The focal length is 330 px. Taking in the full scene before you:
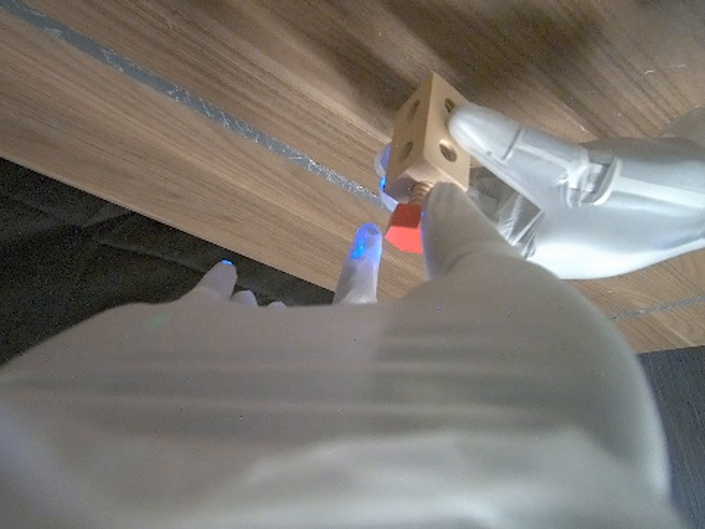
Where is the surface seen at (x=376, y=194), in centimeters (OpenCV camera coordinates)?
(2.8, -8.0, 41.6)

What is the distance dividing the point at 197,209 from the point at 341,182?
0.740 feet

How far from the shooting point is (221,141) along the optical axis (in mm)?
360

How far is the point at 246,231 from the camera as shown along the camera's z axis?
506mm

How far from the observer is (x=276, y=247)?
540 mm

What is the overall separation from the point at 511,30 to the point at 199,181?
0.362 metres

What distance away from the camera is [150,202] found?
0.462 metres

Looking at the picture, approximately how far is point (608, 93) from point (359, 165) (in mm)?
220

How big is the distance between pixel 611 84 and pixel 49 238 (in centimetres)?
65.6

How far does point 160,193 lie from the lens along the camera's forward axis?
44.4 cm

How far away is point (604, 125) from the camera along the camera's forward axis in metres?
0.322

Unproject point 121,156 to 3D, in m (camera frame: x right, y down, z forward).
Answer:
(-0.293, -0.126, 0.389)

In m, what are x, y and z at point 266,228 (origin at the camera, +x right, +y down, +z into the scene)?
(-0.134, -0.051, 0.495)

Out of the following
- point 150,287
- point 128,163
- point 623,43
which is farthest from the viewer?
point 150,287

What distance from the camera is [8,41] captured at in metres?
0.279

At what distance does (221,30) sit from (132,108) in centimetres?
14.3

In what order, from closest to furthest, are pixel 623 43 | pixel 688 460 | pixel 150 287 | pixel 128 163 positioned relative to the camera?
pixel 623 43 → pixel 128 163 → pixel 150 287 → pixel 688 460

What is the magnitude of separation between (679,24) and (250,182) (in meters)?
0.394

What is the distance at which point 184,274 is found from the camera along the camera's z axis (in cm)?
50.9

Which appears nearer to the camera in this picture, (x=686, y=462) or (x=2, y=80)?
(x=2, y=80)

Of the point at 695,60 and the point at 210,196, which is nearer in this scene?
the point at 695,60

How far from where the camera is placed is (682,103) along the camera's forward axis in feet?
0.987

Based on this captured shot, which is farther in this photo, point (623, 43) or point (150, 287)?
point (150, 287)
